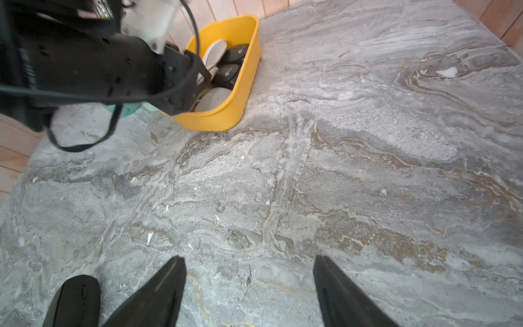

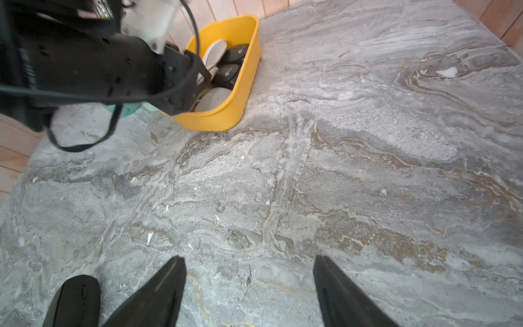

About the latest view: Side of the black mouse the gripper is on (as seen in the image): right
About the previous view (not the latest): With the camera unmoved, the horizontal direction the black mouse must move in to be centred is right.
